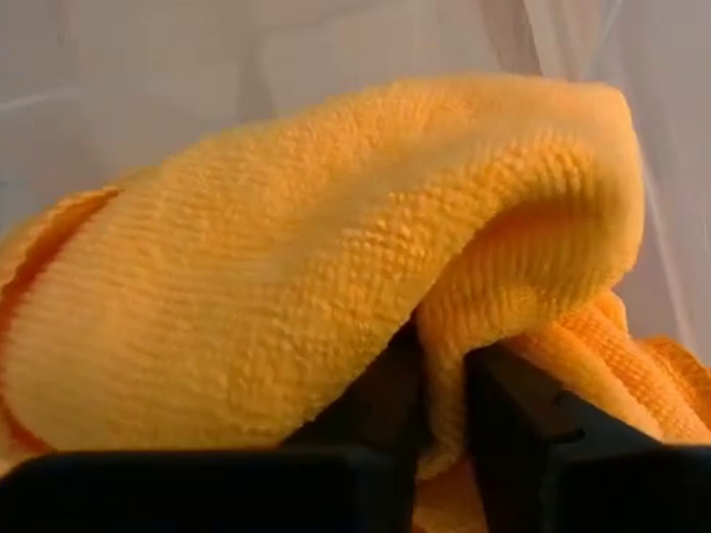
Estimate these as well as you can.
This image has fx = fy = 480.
Input: Find the orange microfiber towel and give the pixel. Return JSON.
Output: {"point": [286, 267]}
